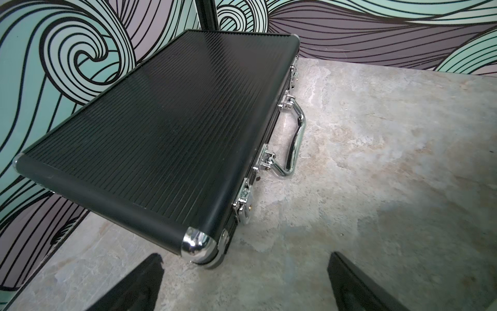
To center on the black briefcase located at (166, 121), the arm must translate left.
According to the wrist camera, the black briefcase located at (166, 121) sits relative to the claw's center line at 0.041m up.
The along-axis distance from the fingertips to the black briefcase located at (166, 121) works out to 0.101m.
